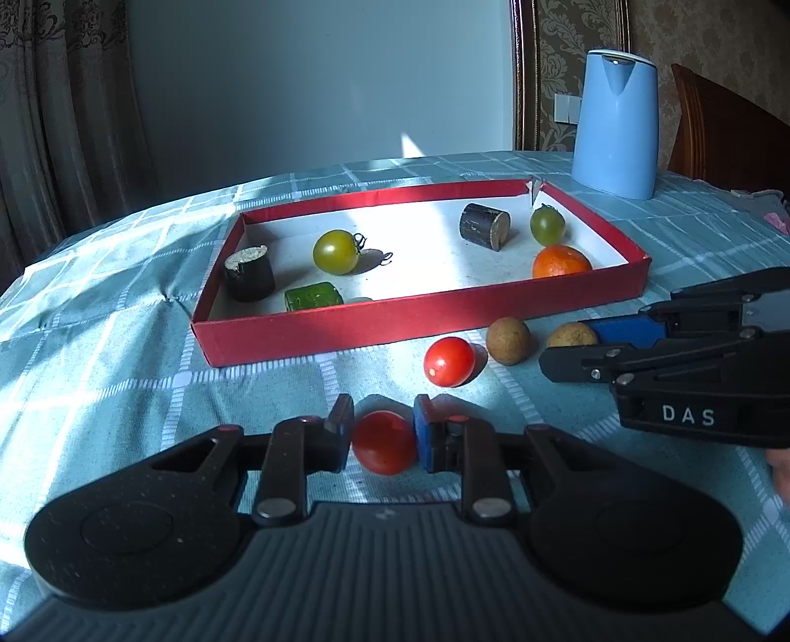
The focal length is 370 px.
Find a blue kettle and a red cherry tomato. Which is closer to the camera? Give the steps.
Blue kettle: at (615, 152), depth ≈ 43.1 cm
Red cherry tomato: at (448, 364), depth ≈ 17.5 cm
Depths: 17.5 < 43.1
Answer: red cherry tomato
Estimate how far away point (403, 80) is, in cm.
93.6
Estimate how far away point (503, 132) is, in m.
1.009
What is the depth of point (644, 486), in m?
0.055
